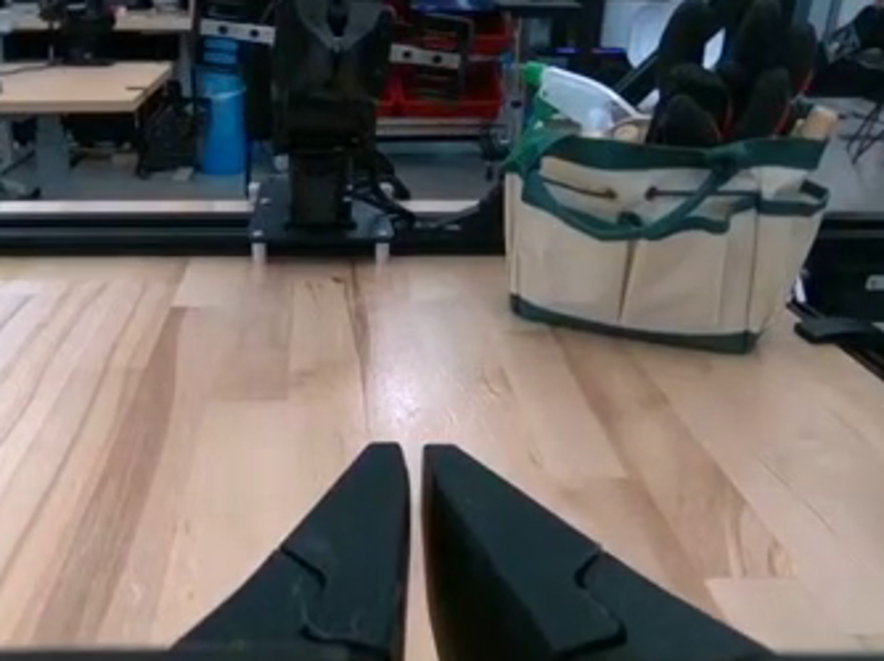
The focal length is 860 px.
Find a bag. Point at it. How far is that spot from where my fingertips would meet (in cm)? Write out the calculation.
Where the fingertips would meet: at (417, 490), depth ≈ 11.0 cm
Bag: at (663, 231), depth ≈ 53.6 cm
Ahead = object depth - fingertip depth = 53.6 - 11.0 = 42.6 cm
Right of the fingertips ≈ 19.4 cm
Down from the fingertips ≈ -8.8 cm
Distance = sqrt(ahead^2 + right^2 + down^2) = sqrt(42.6^2 + 19.4^2 + (-8.8)^2) = 47.6 cm
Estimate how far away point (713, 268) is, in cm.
54.6
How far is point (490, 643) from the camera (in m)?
0.074
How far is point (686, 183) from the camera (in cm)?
52.9
